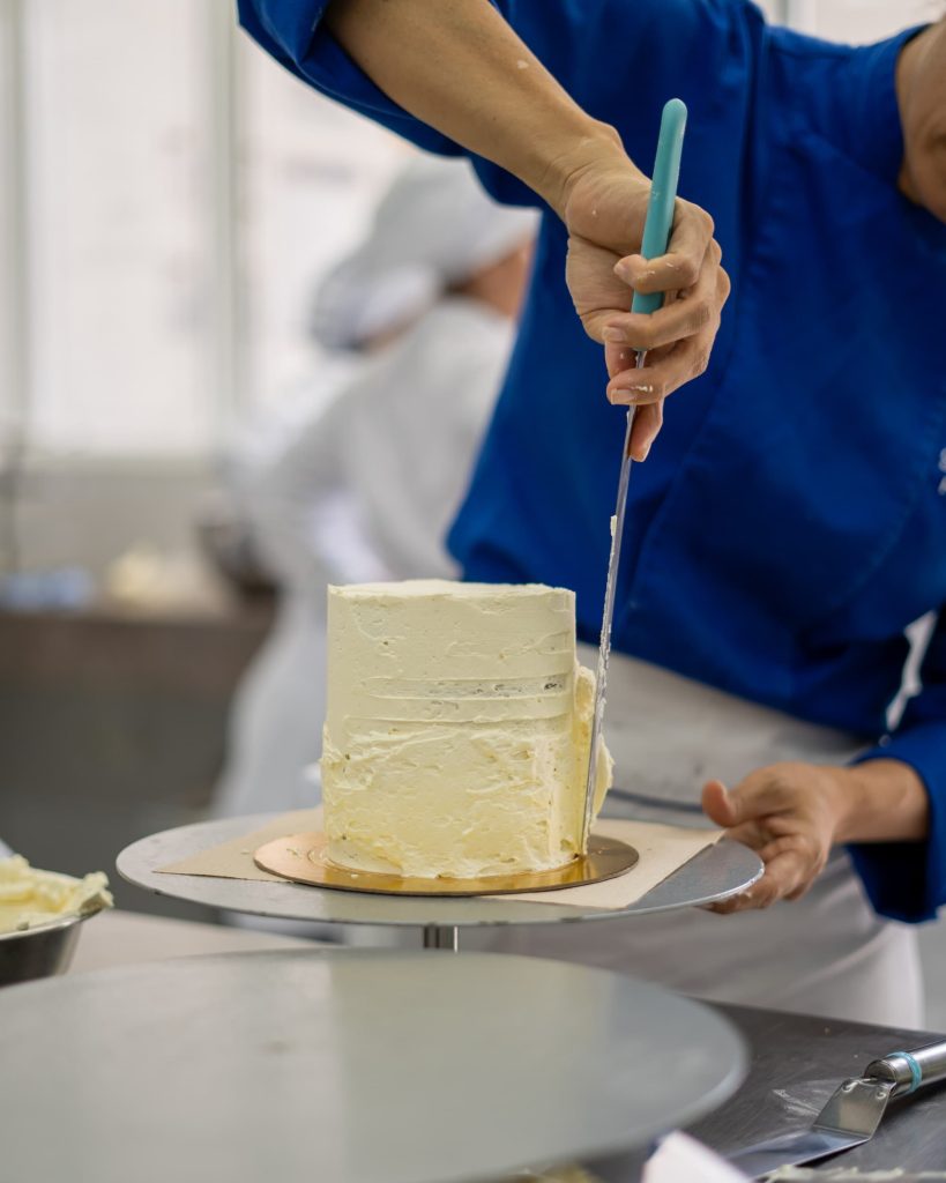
**Question:** the round metal disc at (406, 908) vs the hand gripping spatula at (639, 305), which is bigger irl
a: the round metal disc
b: the hand gripping spatula
**Answer:** b

**Question:** Give your best guess for how wide the white cake is.
a: 13.1 cm
b: 22.9 cm
c: 7.5 cm
d: 4.3 cm
**Answer:** a

**Question:** The white chef hat and the white cake: which of them is farther from the lens?
a: the white cake
b: the white chef hat
**Answer:** b

